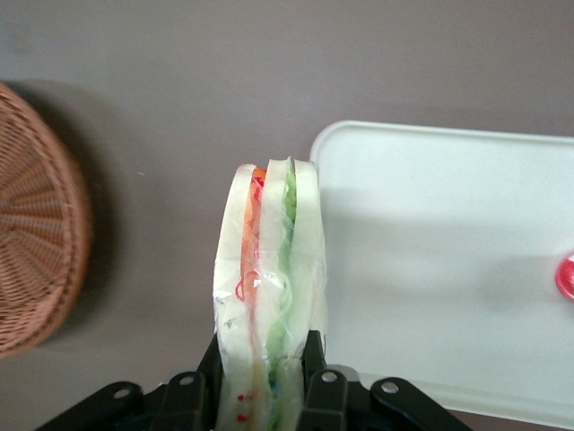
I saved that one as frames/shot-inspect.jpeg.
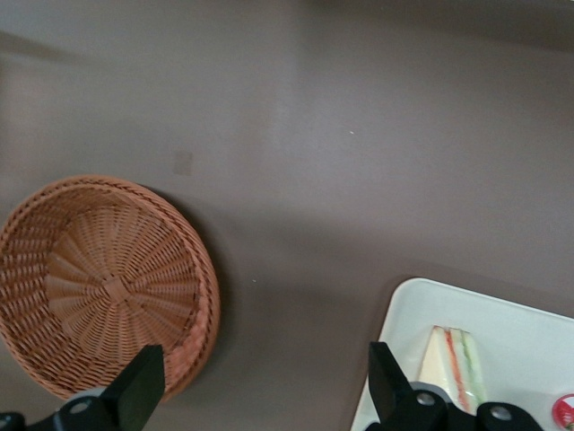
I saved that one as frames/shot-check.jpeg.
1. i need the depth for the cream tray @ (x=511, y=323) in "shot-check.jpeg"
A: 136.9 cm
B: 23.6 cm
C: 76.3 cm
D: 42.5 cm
D
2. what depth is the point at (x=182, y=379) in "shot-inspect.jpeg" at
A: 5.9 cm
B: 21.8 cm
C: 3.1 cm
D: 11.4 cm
D
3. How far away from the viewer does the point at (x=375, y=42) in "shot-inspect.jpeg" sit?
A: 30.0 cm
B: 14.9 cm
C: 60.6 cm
A
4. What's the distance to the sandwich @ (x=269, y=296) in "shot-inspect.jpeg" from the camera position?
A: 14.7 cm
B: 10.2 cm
A
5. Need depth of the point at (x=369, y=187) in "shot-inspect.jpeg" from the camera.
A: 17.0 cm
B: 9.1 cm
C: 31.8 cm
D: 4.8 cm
C
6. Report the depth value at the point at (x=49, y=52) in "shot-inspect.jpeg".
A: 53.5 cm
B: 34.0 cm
B
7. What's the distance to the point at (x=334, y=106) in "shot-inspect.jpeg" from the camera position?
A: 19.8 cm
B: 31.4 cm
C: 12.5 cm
B
